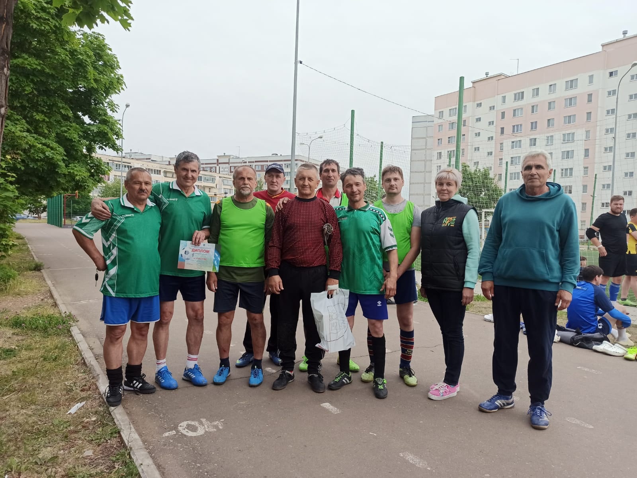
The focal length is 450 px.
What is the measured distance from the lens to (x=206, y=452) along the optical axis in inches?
117

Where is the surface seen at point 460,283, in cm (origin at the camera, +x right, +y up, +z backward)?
(123, -39, -387)

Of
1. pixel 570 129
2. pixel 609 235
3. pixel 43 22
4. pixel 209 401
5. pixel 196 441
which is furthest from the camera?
pixel 570 129

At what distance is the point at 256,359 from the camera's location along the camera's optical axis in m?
4.30

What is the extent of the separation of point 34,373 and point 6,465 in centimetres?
172

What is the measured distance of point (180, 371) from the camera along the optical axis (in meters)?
4.57

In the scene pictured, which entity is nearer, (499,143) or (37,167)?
(37,167)

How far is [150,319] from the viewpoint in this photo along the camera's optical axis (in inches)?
151

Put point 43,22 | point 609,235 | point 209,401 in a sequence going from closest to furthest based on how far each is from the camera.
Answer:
1. point 209,401
2. point 609,235
3. point 43,22

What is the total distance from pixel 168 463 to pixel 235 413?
800mm

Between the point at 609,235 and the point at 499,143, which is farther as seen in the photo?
the point at 499,143

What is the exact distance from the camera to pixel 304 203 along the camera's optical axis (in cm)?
403

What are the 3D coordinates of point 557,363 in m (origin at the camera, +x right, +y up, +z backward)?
(2.69, -1.40, -5.03)

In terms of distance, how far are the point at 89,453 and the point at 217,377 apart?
142 cm

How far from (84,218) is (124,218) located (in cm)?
29

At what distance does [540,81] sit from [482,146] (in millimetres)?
9808

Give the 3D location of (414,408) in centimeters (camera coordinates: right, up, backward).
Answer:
(80, -143, -376)

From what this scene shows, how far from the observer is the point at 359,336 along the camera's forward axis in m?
6.05

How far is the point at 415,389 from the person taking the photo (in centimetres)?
419

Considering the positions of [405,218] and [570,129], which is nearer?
[405,218]

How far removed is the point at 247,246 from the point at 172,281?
2.52ft

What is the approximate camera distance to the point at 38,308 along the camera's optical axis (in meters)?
7.07

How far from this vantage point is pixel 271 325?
16.8 ft
